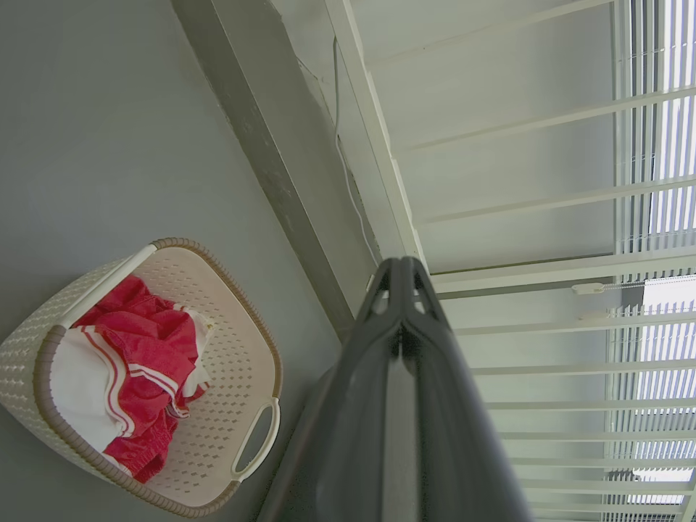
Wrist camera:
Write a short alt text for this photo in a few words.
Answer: Gripper near a basket of laundry
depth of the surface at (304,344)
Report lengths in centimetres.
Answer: 79.1 cm
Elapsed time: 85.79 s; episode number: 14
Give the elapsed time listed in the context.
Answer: 85.79 s
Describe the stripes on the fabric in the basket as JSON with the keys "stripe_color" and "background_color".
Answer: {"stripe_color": "white", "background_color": "red"}
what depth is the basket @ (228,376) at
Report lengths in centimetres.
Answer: 51.4 cm
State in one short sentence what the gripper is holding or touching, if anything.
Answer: The gripper doesn't appear to be holding anything.
